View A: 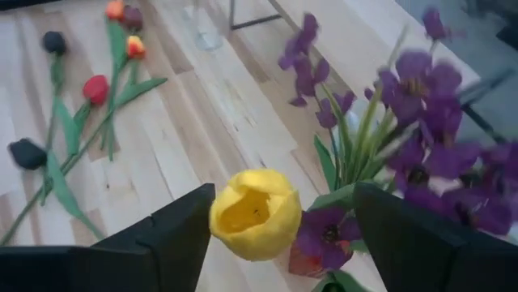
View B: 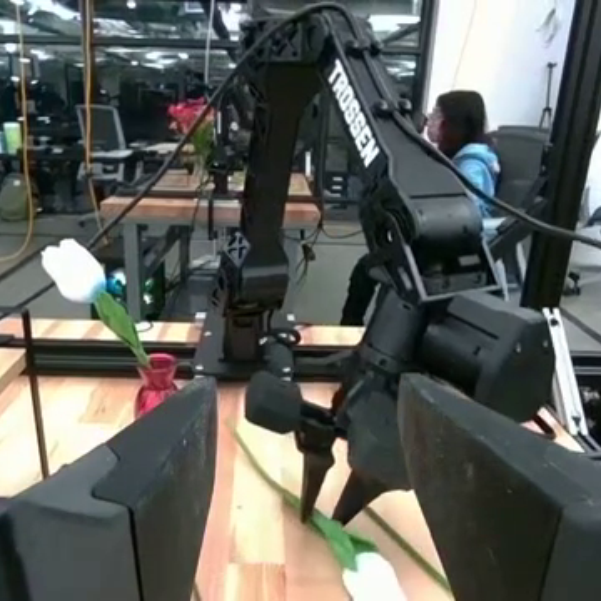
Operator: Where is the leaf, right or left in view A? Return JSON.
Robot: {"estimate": "left"}
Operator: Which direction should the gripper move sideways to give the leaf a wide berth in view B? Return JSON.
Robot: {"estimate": "right"}
